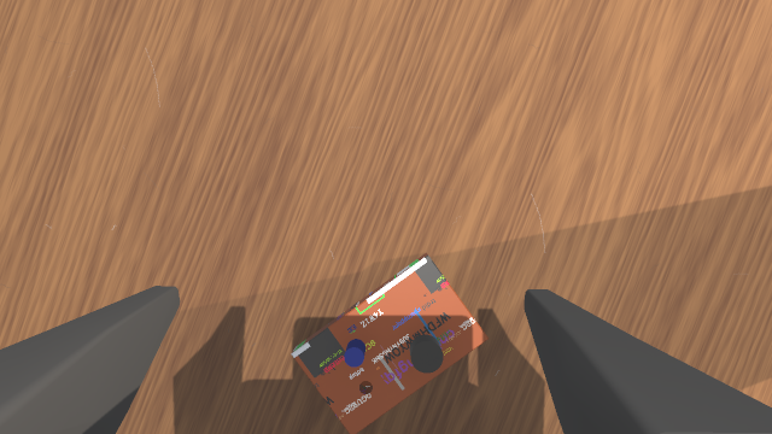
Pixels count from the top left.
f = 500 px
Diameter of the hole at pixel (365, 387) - 0.2 in
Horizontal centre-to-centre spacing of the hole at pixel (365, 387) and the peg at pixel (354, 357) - 0.7 in
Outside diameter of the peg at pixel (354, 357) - 0.3 in
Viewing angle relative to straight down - 1 deg
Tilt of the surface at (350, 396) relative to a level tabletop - 0 deg
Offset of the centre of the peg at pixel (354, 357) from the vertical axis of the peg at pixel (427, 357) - 1.2 in
